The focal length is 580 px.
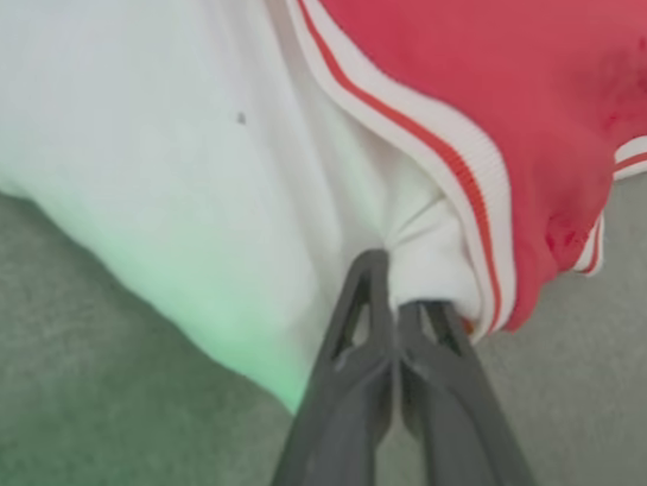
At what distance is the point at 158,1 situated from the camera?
0.147 m

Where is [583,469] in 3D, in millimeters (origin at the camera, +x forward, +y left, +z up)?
(185, -82, -72)

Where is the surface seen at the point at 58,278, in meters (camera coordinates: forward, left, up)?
(0.134, 0.056, -0.007)

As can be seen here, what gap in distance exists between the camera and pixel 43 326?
0.130m

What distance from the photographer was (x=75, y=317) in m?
0.133

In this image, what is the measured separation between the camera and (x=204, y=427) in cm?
13.8

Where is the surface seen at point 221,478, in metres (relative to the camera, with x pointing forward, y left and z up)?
(0.137, 0.022, -0.051)

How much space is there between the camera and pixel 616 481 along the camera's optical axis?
0.190 meters

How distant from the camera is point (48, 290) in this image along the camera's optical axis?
133 mm

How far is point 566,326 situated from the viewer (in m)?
0.205

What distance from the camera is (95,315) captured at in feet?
0.443

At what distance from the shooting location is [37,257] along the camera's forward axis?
0.134 meters
